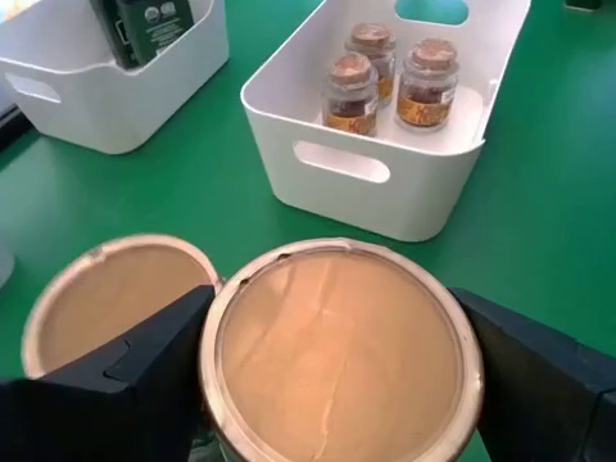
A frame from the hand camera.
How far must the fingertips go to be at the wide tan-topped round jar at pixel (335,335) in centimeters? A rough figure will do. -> About 2 cm.
